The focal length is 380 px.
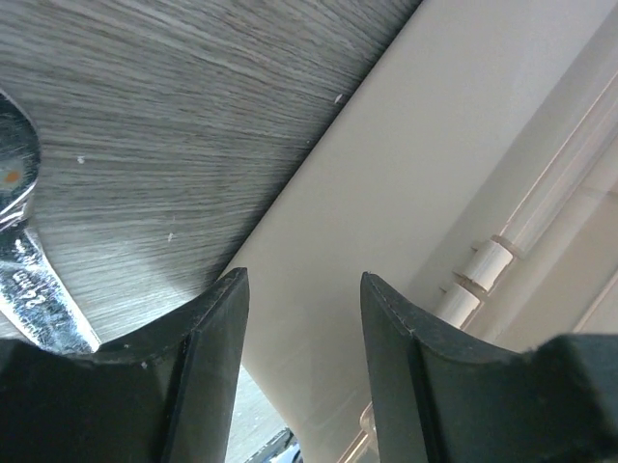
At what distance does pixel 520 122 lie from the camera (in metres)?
0.150

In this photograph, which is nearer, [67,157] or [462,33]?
[67,157]

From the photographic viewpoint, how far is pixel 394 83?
0.611 ft

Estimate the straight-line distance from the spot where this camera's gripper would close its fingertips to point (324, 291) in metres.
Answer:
0.021

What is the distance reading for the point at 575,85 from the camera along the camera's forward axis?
145 mm

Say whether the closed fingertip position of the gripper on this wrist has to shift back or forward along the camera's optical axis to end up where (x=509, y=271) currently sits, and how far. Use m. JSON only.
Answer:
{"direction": "back", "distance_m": 0.019}

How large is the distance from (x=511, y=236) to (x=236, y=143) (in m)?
0.115

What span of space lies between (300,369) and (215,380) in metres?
0.081

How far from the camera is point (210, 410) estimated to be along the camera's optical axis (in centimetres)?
8.1

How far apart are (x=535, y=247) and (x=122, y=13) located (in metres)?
0.150

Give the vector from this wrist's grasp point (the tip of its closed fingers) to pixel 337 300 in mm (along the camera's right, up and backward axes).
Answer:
(14, -12, -13)

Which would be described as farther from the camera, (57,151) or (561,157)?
(561,157)

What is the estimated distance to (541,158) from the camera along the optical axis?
142 millimetres

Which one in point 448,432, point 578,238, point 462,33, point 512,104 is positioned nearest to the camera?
point 448,432

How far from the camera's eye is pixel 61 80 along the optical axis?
0.100 metres

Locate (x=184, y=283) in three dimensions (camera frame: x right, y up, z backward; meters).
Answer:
(-0.063, -0.025, -0.191)

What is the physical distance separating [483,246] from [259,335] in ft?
0.336

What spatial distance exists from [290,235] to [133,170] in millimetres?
78

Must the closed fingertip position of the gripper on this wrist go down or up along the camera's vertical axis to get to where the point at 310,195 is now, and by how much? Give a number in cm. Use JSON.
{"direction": "up", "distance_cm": 3.6}

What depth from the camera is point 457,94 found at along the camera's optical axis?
0.168 meters

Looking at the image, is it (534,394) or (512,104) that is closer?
(534,394)

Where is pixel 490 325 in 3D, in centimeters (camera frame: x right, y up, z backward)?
(6.1, -3.1, -12.8)

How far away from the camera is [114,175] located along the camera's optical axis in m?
0.128

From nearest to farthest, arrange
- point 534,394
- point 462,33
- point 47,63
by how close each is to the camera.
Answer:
point 534,394
point 47,63
point 462,33

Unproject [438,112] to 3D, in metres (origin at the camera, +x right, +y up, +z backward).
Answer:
(0.058, 0.054, -0.169)

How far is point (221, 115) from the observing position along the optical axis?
5.83 inches

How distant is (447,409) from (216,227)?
14.7 centimetres
